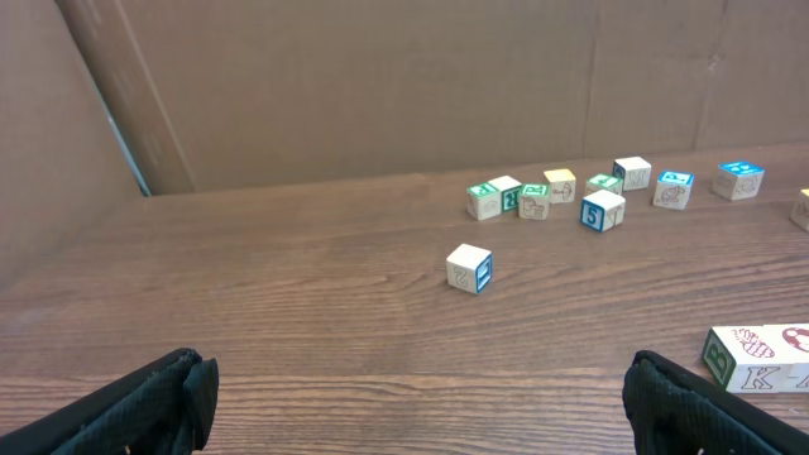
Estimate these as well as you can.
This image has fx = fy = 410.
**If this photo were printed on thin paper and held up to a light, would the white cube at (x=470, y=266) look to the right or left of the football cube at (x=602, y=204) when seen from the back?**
right

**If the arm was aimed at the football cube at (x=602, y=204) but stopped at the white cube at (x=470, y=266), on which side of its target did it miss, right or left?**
left

